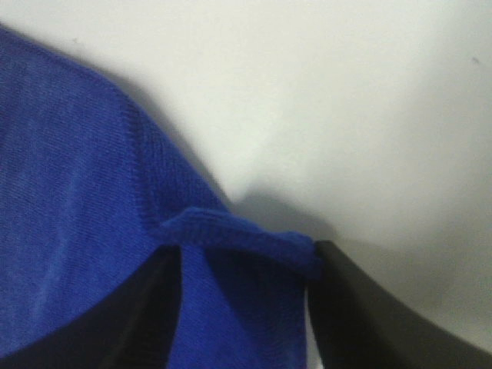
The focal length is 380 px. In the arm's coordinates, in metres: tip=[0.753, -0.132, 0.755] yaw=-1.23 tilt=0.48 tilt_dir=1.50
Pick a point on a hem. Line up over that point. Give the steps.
Hem: at (239, 239)
Where the gripper would land: (253, 264)
Error right in the picture ≈ 0.000 m
Error up in the picture ≈ 0.012 m
Picture right, in the arm's axes = (cos(yaw), sin(yaw)) = (cos(-1.23), sin(-1.23)) = (0.334, -0.942)
Picture up, in the arm's axes = (-sin(yaw), cos(yaw)) = (0.942, 0.334)
Move = error right × picture right + error up × picture up = 0.000 × (0.334, -0.942) + 0.012 × (0.942, 0.334) = (0.011, 0.004) m
Target = tip + move = (0.753, -0.132) + (0.011, 0.004) = (0.764, -0.128) m
Distance to move = √(0.011² + 0.004²) = 0.012 m
Lined up before the move (within 0.02 m)? 0.012 < 0.02, so yes
